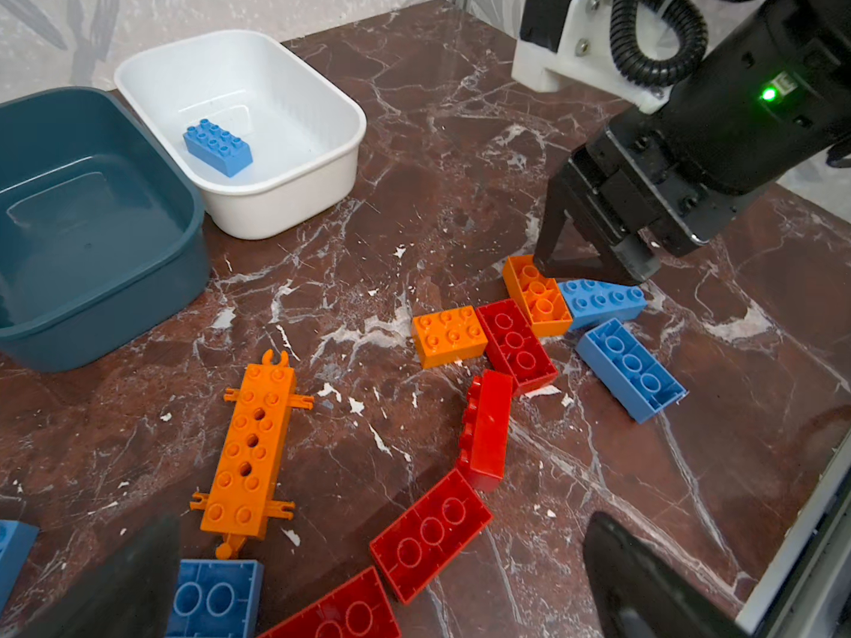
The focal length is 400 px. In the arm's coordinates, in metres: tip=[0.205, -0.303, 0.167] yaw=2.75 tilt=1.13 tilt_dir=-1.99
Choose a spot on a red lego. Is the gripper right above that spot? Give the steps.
Red lego: pixel (440, 524)
Spot straight below the gripper: (362, 597)
Offset right in the picture ≈ 0.043 m
Offset up in the picture ≈ 0.031 m
Picture right, in the arm's axes = (cos(yaw), sin(yaw)) = (cos(2.75), sin(2.75)) = (-0.924, 0.382)
Picture up, in the arm's axes = (-sin(yaw), cos(yaw)) = (-0.382, -0.924)
Move = offset right × picture right + offset up × picture up = 0.043 × (-0.924, 0.382) + 0.031 × (-0.382, -0.924) = (-0.052, -0.012) m
New position = tip + move = (0.205, -0.303) + (-0.052, -0.012) = (0.153, -0.315) m
Length of the move = √((-0.052)² + (-0.012)²) = 0.053 m
Lined up (within 0.02 m)? 0.053 ≥ 0.02, so no
